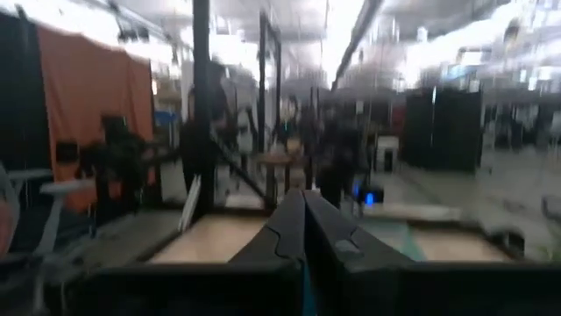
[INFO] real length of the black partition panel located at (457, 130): 1.419m
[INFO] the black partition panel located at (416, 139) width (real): 0.480m
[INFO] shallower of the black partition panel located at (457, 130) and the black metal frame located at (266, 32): The black metal frame
